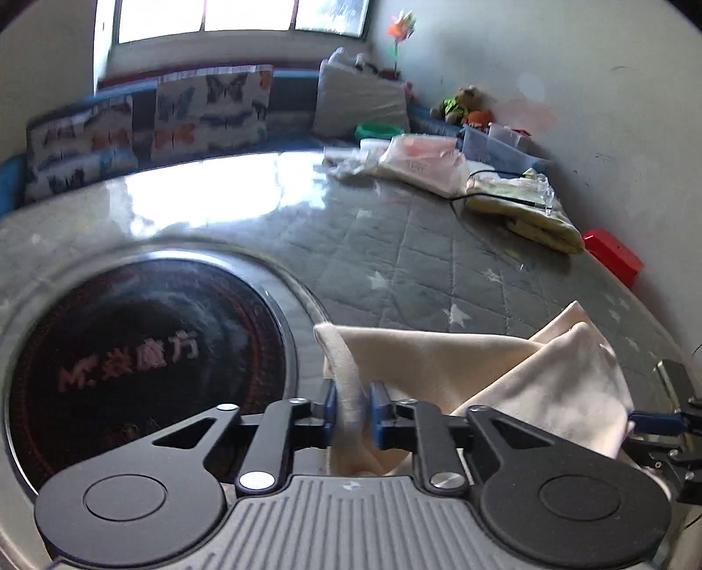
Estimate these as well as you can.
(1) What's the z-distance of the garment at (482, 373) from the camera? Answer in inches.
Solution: 7.2 in
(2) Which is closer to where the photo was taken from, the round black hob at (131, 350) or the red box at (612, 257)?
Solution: the round black hob
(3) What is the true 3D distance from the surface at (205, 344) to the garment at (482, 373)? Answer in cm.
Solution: 18.1 cm
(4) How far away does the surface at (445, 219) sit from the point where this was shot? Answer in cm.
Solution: 39.7 cm
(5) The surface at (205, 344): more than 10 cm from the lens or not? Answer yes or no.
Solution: yes
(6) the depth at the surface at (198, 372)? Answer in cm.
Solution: 19.1 cm
